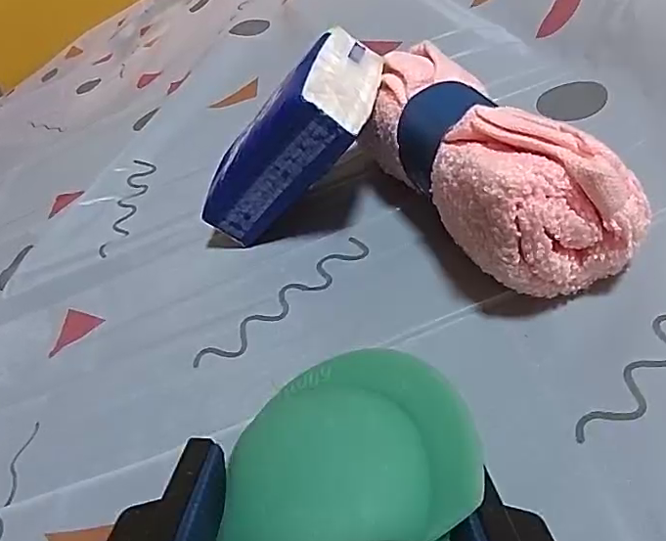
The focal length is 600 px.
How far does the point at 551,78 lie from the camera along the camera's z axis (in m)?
0.244

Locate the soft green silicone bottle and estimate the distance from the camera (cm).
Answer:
[344,498], 9.2 cm

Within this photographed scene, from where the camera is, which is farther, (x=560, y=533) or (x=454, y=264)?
(x=454, y=264)

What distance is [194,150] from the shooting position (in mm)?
300

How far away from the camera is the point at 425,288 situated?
0.177m

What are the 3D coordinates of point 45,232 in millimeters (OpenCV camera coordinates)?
(-152, -21, 293)

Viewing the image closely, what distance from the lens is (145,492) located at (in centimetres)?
15.0

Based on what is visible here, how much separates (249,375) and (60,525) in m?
0.072

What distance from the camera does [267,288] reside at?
0.663ft

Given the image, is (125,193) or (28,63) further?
(28,63)

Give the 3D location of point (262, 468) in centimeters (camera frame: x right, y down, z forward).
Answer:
(-1.2, 3.5, 10.2)

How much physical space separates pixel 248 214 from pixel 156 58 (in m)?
0.358

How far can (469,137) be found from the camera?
16.2cm

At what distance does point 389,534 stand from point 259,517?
0.073 ft

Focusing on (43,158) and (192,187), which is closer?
(192,187)

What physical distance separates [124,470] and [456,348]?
0.324 ft

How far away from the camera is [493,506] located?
93 mm

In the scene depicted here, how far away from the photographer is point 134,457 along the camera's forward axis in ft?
0.528
